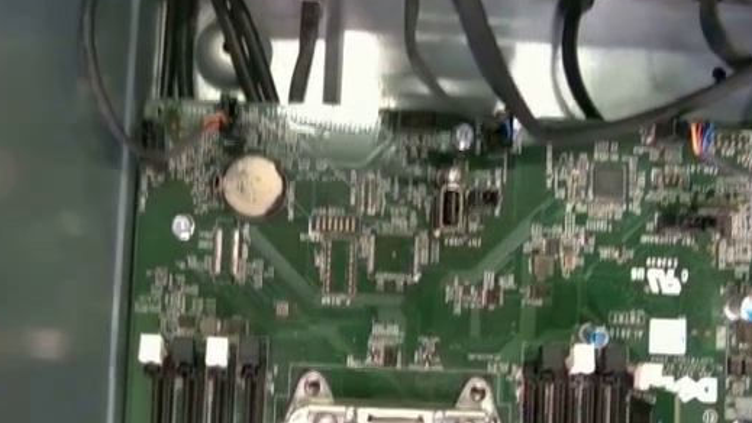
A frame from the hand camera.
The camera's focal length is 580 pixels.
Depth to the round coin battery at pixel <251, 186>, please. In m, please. 0.190 meters.
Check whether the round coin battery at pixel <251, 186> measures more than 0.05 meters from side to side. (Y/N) N.
